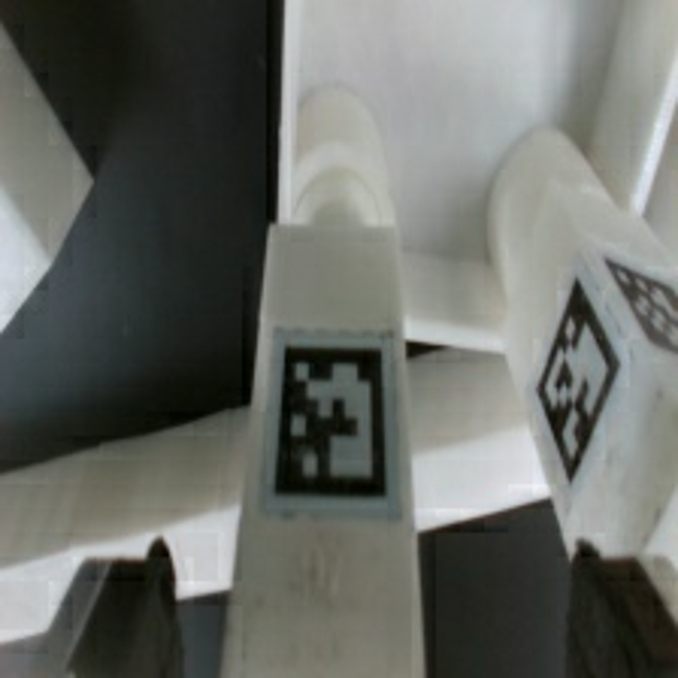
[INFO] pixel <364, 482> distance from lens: 8.8cm
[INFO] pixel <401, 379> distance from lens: 9.7cm
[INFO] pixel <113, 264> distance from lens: 16.2cm
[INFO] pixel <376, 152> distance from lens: 13.9cm
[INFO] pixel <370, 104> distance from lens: 14.8cm
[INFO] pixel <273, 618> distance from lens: 7.9cm
